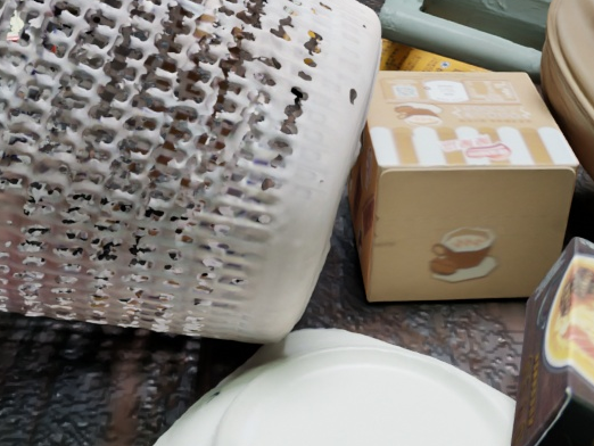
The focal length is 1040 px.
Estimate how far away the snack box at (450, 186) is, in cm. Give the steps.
Edge pixels: (349, 183), (576, 183)
Real size ≈ 11.2 cm
Size in the image = 576 - 349 = 227 px
Depth = focal length × real size / size in the image = 1040 × 11.2 / 227 = 51.3 cm
